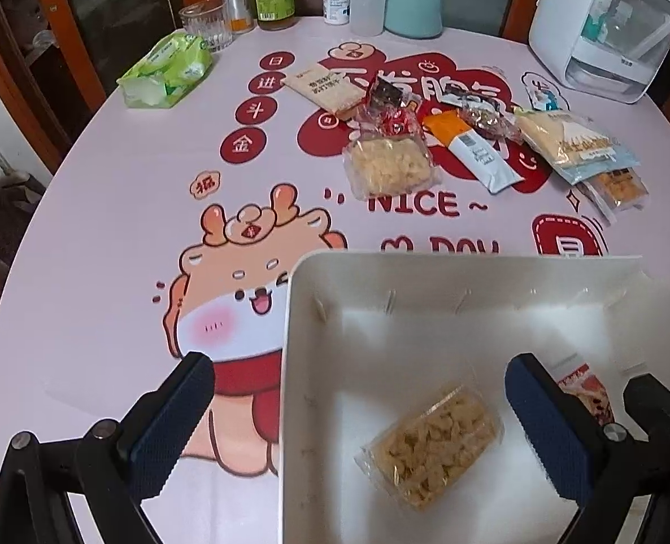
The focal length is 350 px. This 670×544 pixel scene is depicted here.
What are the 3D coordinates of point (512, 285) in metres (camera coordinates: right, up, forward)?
(0.136, -0.012, 0.243)

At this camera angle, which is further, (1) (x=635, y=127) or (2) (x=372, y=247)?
(1) (x=635, y=127)

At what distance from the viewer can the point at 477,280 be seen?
236mm

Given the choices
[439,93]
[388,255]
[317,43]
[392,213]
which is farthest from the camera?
[317,43]

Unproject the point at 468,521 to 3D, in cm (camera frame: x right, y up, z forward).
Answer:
(9.7, -19.2, 20.0)

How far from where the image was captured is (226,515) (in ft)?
0.68

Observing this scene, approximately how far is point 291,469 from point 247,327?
134 mm

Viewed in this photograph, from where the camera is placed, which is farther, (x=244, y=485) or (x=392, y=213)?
(x=392, y=213)

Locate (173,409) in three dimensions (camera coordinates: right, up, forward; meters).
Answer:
(-0.045, -0.038, 0.083)

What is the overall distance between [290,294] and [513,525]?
25.0 cm

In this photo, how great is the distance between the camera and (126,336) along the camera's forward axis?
0.895 ft

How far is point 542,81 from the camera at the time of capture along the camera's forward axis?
0.45 m

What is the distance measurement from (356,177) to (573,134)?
10.48 inches

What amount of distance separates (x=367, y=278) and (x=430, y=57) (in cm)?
43.8

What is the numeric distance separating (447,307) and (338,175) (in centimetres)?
17.2

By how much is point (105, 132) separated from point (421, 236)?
1.532ft

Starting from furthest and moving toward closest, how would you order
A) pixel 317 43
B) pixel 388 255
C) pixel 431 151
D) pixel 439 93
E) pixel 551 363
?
pixel 317 43 > pixel 439 93 > pixel 431 151 > pixel 551 363 > pixel 388 255

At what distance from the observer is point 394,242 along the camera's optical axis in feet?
1.02

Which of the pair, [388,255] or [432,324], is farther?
[432,324]

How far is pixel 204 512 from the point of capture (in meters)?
0.21

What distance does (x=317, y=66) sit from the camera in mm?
423

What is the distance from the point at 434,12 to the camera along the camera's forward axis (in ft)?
1.48

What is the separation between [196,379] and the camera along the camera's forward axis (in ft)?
0.32
